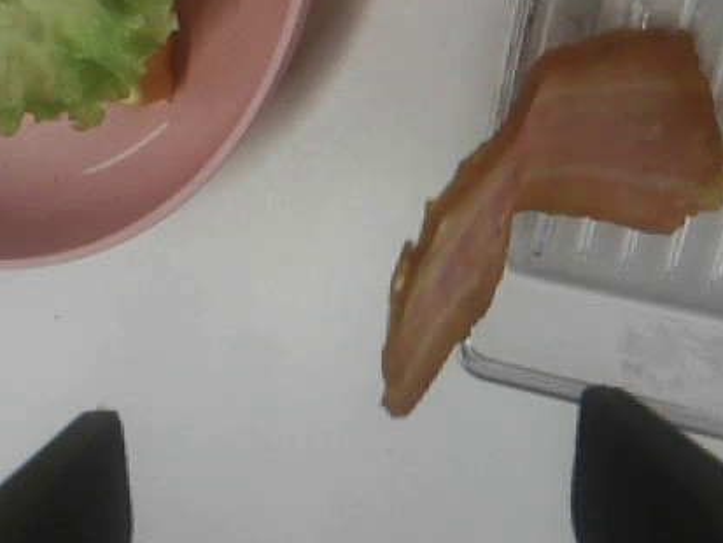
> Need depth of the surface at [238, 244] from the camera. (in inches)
around 10.2 inches
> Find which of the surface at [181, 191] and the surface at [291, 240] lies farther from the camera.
the surface at [291, 240]
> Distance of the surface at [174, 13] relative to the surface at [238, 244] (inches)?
around 2.9 inches
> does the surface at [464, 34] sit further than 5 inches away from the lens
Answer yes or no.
yes
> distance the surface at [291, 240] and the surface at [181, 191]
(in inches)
around 1.7 inches
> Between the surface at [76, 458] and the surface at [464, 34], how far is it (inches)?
around 6.3 inches
